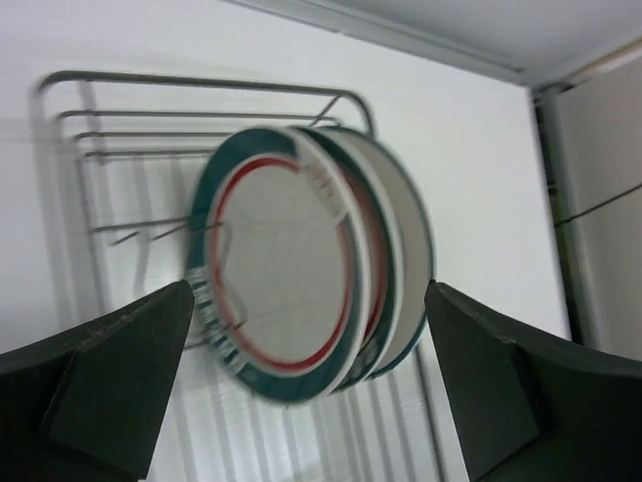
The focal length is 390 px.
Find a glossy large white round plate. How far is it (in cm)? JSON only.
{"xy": [248, 218], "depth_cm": 29.4}
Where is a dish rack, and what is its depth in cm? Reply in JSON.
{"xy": [121, 161], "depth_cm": 34.5}
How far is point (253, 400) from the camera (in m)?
0.373
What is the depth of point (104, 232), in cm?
33.0
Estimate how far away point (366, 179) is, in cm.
23.6
